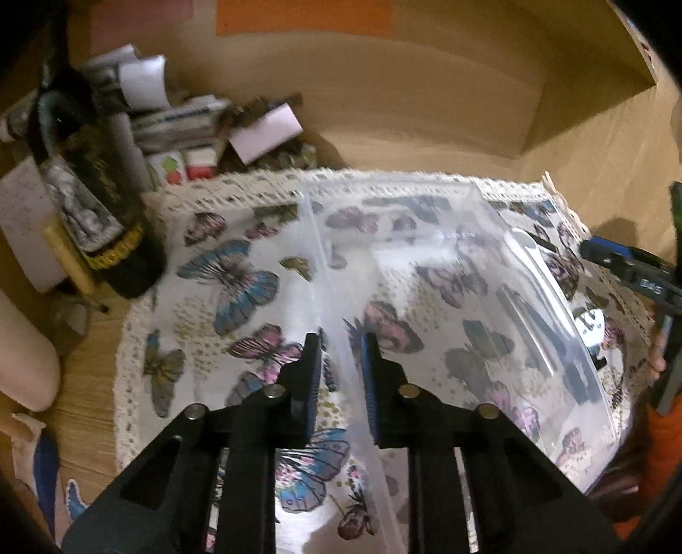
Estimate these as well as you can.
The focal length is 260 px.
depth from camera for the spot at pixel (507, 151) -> 0.380 m
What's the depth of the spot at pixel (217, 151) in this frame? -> 0.206 m
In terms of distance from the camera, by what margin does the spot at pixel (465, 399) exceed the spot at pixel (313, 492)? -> 0.051 m
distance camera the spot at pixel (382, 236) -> 0.259 m
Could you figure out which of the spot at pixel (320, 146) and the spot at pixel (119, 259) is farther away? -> The spot at pixel (320, 146)
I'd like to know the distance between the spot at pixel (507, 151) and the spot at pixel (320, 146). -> 0.350 m
